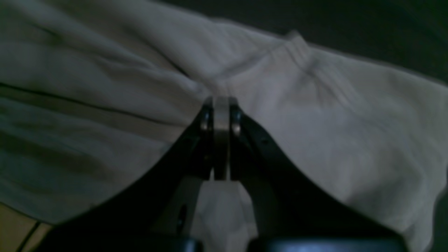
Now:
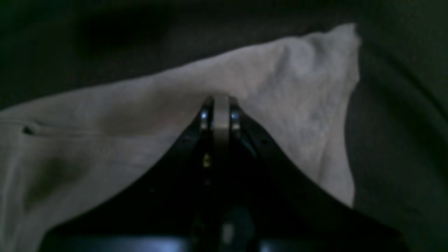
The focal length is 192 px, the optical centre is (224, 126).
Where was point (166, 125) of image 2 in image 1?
[371, 96]
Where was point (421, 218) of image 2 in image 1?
out of view
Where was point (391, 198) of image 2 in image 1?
out of view
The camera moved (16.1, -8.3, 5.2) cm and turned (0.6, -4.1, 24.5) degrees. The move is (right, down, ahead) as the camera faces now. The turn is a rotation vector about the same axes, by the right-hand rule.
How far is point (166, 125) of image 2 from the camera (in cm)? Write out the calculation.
Same point in image 1: (371, 96)
Lens distortion: small
Without the rotation = (371, 96) rotated by (-0.6, 4.1, -24.5) degrees = (366, 32)
Disparity in x = 366 - 166 = 200 px
Pixels from centre = 366 - 224 = 142 px
Depth = (focal length * move right - pixels from centre * move ahead) / disparity = (192 * 16.1 - 142 * 5.2) / 200 = (3091.2 - 738.4) / 200 = 2352.8 / 200 = 11.8 cm
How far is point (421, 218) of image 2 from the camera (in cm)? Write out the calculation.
Same point in image 1: out of view, so can't triangulate
Depth ≈ 12.8 cm
